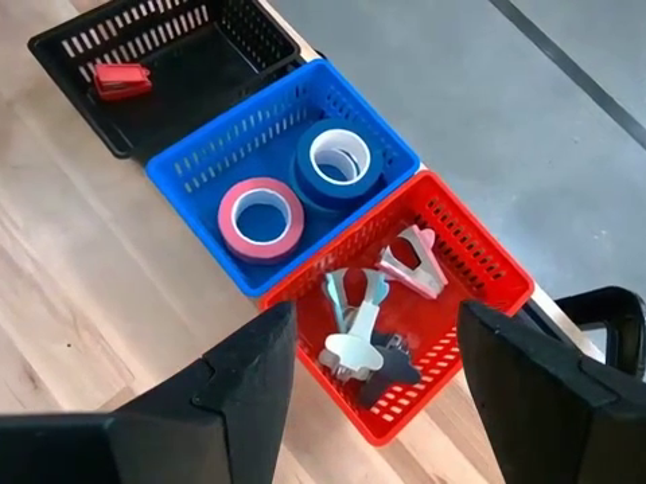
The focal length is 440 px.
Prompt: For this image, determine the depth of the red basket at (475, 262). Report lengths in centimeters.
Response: 31 centimeters

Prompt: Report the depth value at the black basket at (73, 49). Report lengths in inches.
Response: 13 inches

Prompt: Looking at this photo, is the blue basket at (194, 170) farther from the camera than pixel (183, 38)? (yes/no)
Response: No

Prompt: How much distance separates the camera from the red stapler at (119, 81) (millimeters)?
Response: 334 millimeters

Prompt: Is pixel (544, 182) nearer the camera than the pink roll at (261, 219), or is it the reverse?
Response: The pink roll at (261, 219)

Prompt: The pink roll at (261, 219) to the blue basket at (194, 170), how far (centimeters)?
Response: 6 centimeters

